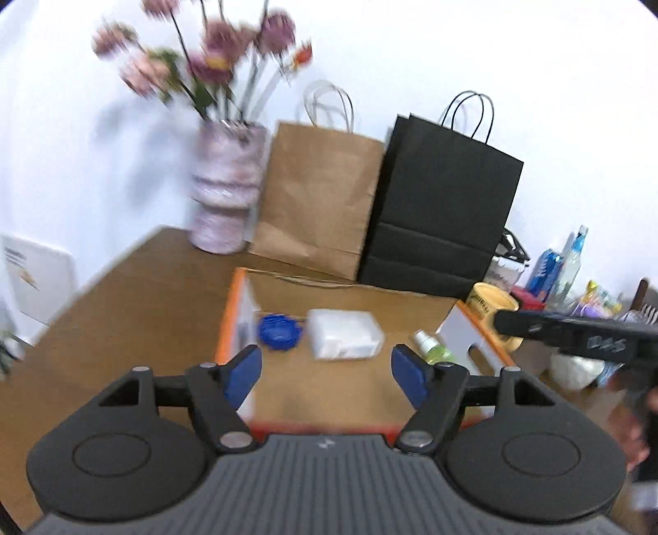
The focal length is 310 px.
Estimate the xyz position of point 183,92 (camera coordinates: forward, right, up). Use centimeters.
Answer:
(39.7, -23.6, 29.7)

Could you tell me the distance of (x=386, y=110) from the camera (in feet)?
1.76

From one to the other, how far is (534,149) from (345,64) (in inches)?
18.55

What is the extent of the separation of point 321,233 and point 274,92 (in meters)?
0.30

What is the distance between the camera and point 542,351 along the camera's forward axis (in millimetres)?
507

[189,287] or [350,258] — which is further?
[350,258]

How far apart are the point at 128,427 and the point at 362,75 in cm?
62.9

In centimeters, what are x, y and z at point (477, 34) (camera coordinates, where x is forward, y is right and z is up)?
(44.7, 32.1, 51.4)

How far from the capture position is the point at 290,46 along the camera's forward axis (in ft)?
1.12

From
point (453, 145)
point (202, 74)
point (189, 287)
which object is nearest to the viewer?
point (202, 74)

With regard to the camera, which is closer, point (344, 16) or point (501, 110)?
point (344, 16)

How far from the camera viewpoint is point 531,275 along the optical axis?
710 millimetres

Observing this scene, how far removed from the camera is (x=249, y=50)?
0.34 m

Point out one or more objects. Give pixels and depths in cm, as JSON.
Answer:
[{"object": "translucent white plastic container", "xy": [344, 339], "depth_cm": 35.9}, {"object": "small green spray bottle", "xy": [432, 349], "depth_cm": 40.0}, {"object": "wooden table", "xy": [136, 304], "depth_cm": 36.1}, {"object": "blue lid", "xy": [279, 331], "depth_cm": 36.5}, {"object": "brown paper bag", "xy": [316, 197], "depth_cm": 55.1}, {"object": "black paper bag", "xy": [440, 214], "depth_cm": 52.4}]

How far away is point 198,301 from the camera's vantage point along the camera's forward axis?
1.348 ft

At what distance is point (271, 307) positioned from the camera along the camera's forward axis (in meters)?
0.41

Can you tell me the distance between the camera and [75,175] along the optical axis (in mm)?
561

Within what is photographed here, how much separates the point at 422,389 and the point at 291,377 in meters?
0.25
